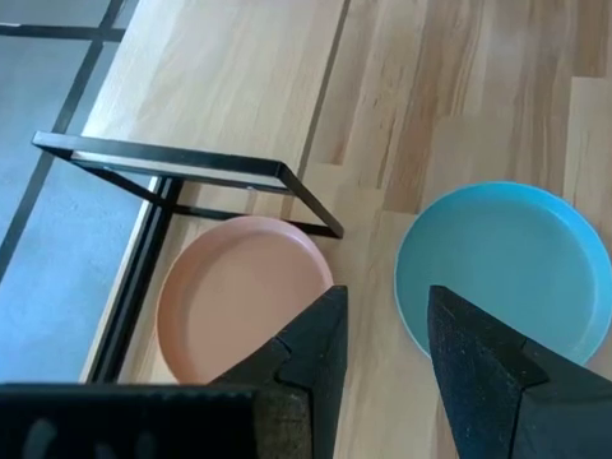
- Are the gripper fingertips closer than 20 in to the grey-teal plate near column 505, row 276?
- yep
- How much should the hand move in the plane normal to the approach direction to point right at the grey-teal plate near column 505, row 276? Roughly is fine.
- 13 cm to the right and 11 cm down
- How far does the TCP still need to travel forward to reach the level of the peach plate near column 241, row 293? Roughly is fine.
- approx. 28 cm
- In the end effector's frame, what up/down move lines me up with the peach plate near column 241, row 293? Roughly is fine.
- 15 cm down
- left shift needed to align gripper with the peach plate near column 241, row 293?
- yep
